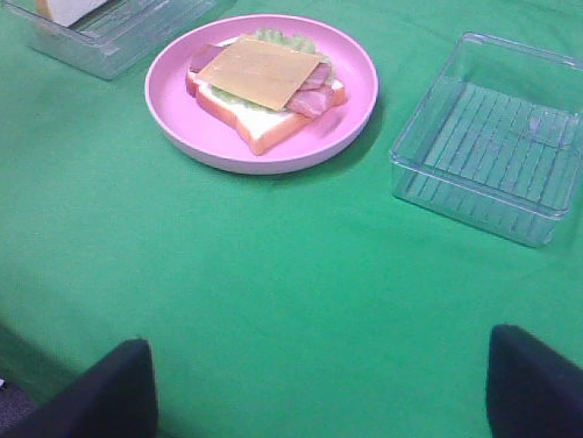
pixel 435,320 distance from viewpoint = 0.39 m.
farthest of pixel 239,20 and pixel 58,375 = Pixel 239,20.
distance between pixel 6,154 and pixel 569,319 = 0.46 m.
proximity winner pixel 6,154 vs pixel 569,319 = Pixel 569,319.
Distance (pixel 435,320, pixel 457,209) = 0.09 m.
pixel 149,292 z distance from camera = 0.41 m.
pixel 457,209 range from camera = 0.44 m.
